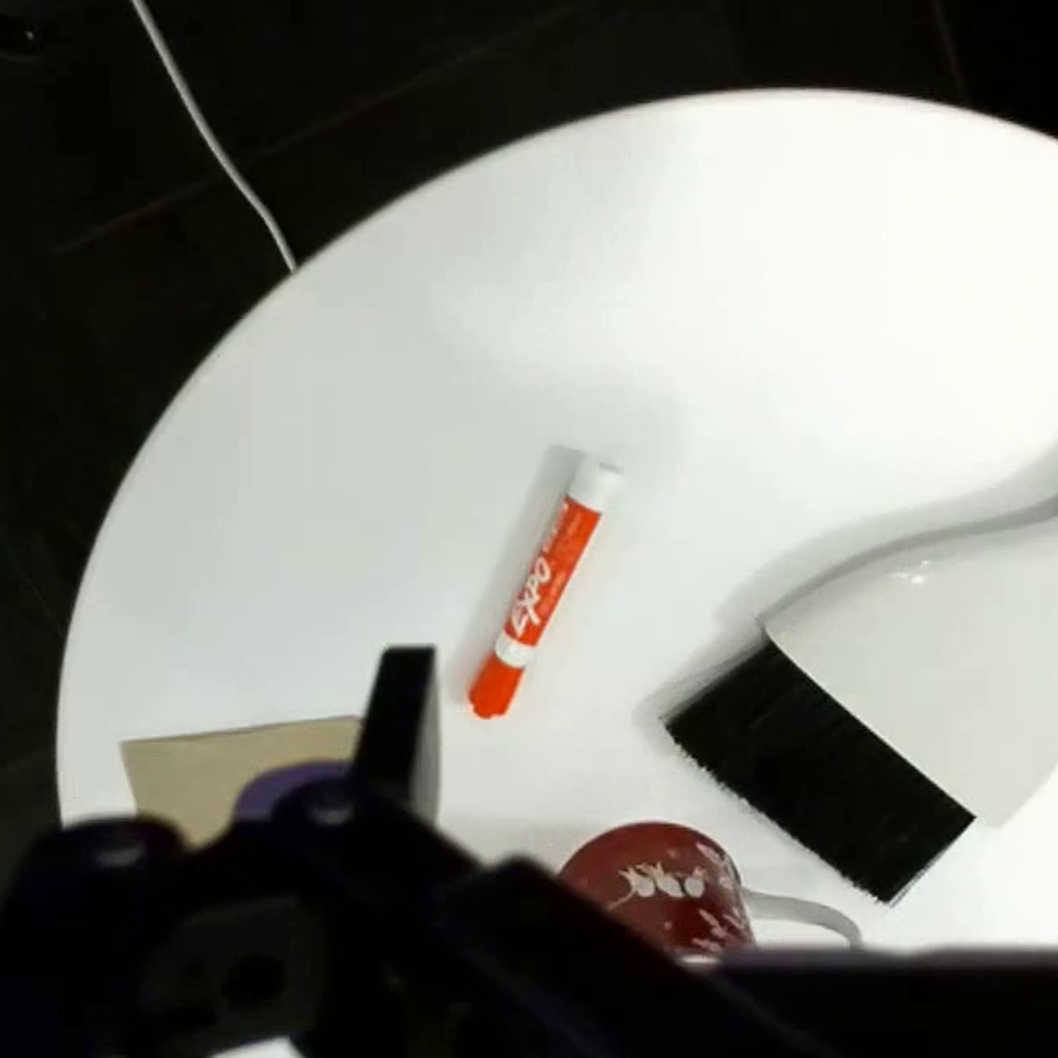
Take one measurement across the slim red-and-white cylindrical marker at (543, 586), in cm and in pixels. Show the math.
True size ≈ 11.7 cm
Endpoints: (479, 715), (604, 465)
Apparent size = √((604 - 479)² + (715 - 465)²) = 280 px
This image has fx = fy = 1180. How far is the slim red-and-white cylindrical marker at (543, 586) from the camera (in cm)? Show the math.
Depth = focal length · true size / apparent size = 1180 · 11.7 / 280 = 49.3 cm
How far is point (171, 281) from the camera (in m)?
1.111
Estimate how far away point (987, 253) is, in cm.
46.0
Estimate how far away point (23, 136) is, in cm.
105.5
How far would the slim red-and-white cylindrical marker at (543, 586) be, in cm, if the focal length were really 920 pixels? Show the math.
Depth = focal length · true size / apparent size = 920 · 11.7 / 280 = 38.4 cm
